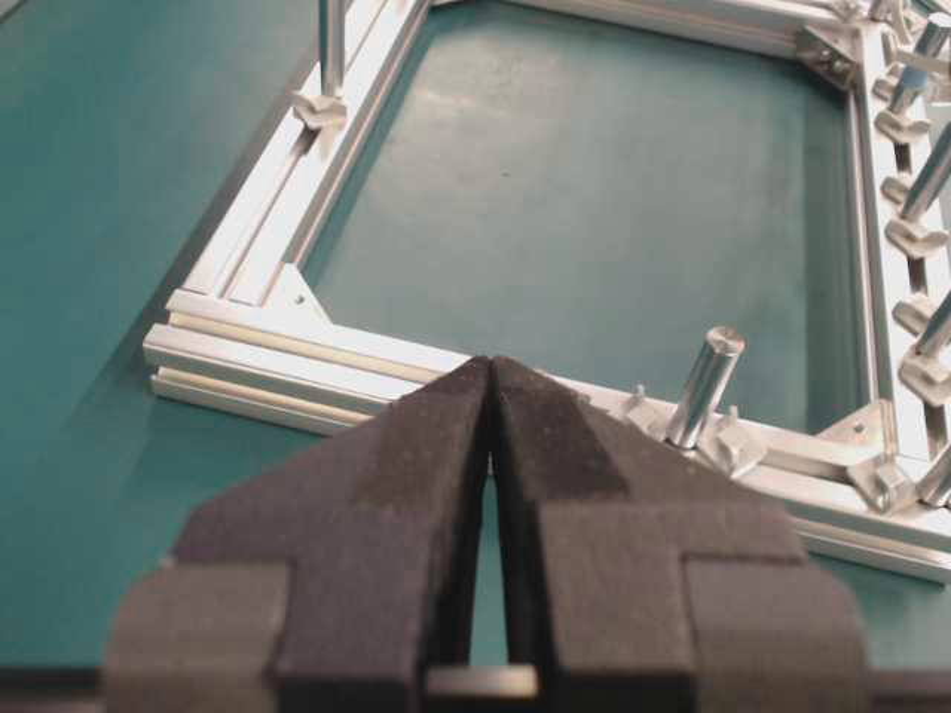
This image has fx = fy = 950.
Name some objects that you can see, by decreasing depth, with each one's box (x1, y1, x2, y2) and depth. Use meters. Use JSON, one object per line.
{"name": "silver metal rod", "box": [318, 0, 346, 98], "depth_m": 0.421}
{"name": "silver metal rod", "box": [900, 125, 951, 221], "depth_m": 0.395}
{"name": "silver aluminum frame", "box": [144, 0, 951, 582], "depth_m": 0.363}
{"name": "silver metal rod", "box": [915, 291, 951, 356], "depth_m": 0.355}
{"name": "silver metal rod", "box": [917, 446, 951, 508], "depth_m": 0.323}
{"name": "silver metal rod", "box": [666, 327, 746, 449], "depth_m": 0.311}

